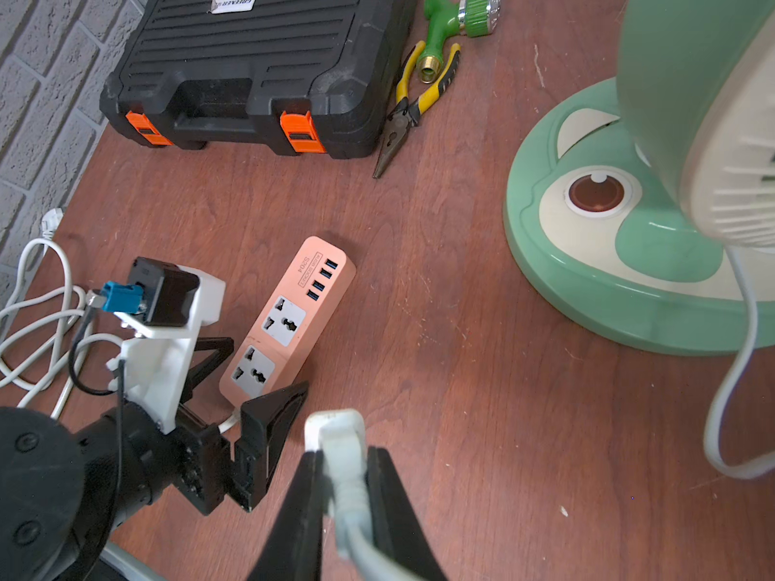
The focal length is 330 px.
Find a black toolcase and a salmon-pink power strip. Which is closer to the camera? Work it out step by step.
Black toolcase: pixel (212, 77), depth: about 37.0 cm
Salmon-pink power strip: pixel (267, 361), depth: about 28.9 cm
Comparison: 28.9 < 37.0
Closer to the camera: salmon-pink power strip
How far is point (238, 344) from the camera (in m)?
0.340
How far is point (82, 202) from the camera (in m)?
0.498
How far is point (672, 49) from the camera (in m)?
0.095
